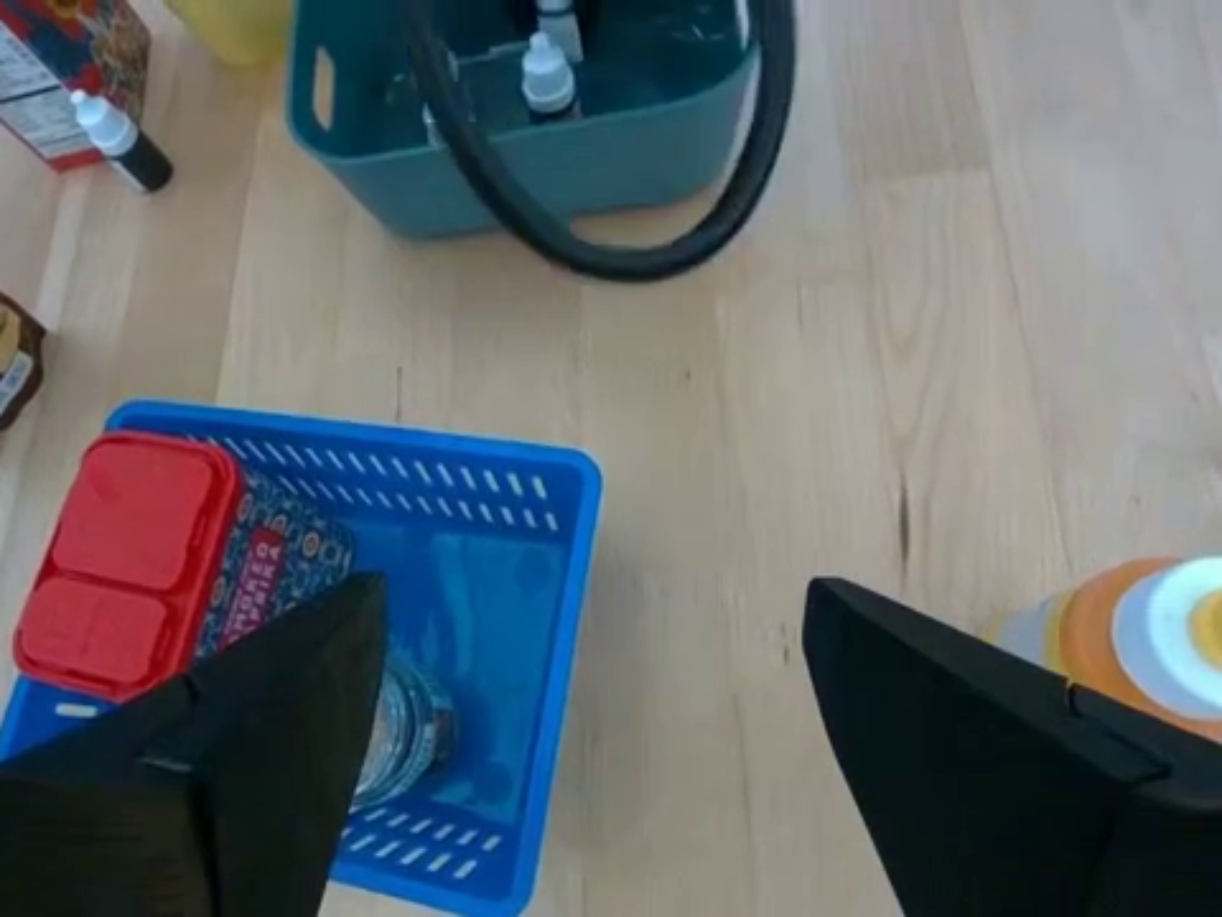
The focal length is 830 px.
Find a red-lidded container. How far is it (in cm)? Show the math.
Position in the image: (115, 607)
Edge pixels: (88, 690), (171, 439)
Size in the image = sqrt((171 - 88)^2 + (690 - 439)^2) = 264 px
Actual size: about 6.4 cm
Distance = focal length * actual size / size in the image = 830 * 6.4 / 264 = 20.1 cm
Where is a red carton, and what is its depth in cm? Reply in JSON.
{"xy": [26, 49], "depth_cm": 30.9}
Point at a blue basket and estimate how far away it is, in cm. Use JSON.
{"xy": [467, 510], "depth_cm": 25.6}
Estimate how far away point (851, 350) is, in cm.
26.7
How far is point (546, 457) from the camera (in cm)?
21.5
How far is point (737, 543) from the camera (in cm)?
25.5
